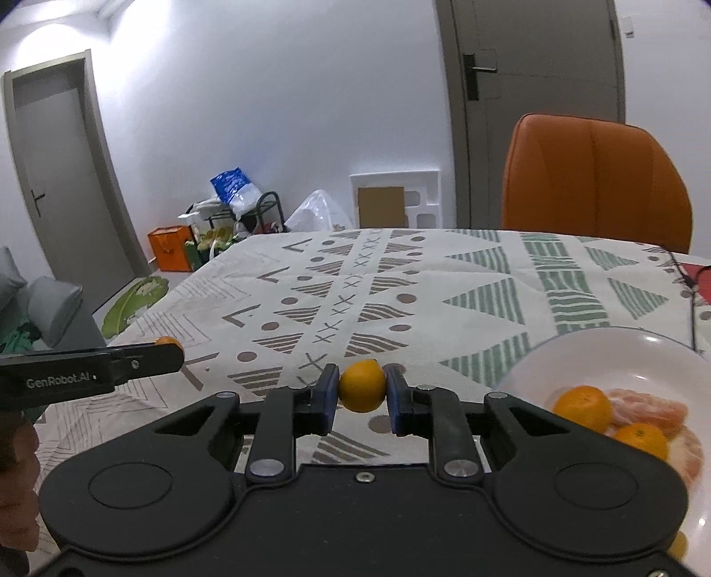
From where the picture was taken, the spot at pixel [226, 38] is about 135.8 cm away.
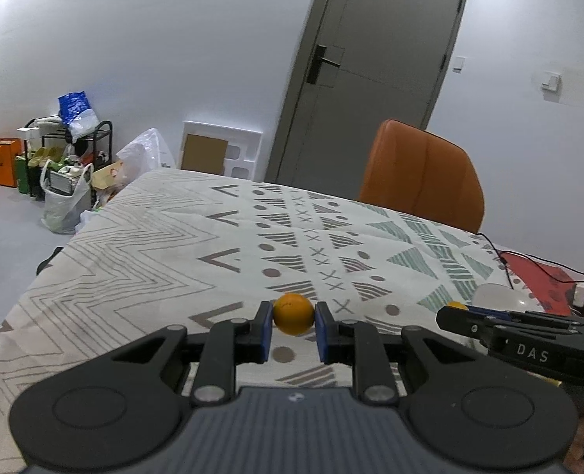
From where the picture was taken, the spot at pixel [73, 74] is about 119.0 cm away.
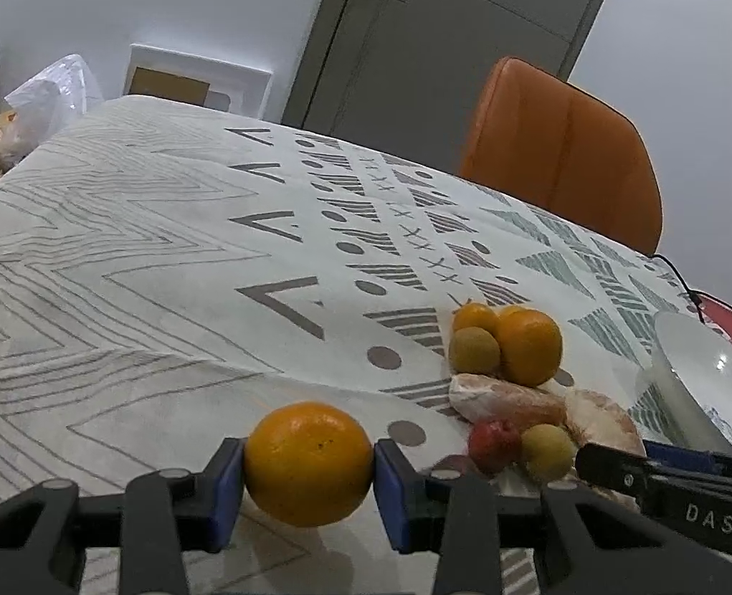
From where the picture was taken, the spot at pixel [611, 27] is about 150.6 cm away.
